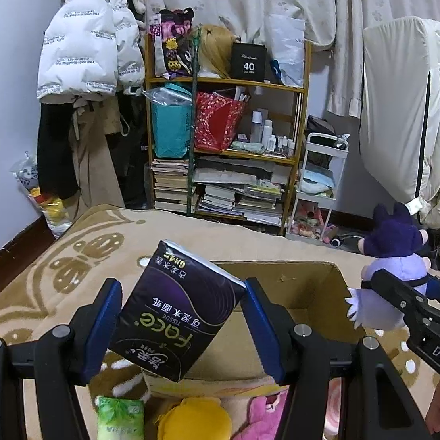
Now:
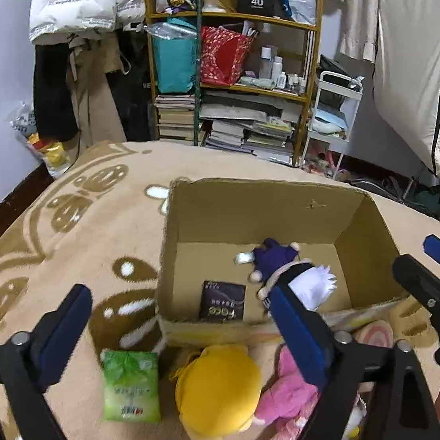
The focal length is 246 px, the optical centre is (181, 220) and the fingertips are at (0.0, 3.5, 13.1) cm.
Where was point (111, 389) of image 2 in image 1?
[104, 427]
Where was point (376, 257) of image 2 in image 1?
[343, 319]
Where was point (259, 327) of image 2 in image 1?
[231, 383]
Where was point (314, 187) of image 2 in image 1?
[282, 264]
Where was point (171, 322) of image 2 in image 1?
[154, 378]
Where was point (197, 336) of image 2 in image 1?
[177, 389]
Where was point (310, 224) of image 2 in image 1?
[282, 294]
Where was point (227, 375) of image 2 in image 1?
[202, 420]
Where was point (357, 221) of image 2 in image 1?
[325, 289]
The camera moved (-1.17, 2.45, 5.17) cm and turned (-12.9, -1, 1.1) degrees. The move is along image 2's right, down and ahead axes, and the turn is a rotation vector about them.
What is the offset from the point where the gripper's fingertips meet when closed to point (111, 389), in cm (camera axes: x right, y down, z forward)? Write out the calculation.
In image 1: (104, 427)
Lens distortion: too large to triangulate
Depth by eye ≈ 18.1 cm
Right of the camera ≈ -6.4 cm
Down from the camera ≈ 15.7 cm
Offset = (right, down, depth) - fingertips = (-6.4, 15.7, 18.1) - (0.0, 3.5, 13.1) = (-6.4, 12.2, 5.0) cm
Would closing now pinch that exact spot? no
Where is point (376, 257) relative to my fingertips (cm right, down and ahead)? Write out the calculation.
In image 1: (343, 319)
Lens distortion: too large to triangulate
Depth by eye ≈ 21.5 cm
Right of the camera ≈ 22.6 cm
Down from the camera ≈ 4.4 cm
Offset = (right, down, depth) - fingertips = (22.6, 4.4, 21.5) - (0.0, 3.5, 13.1) = (22.6, 0.9, 8.4) cm
Would closing now pinch that exact spot? no
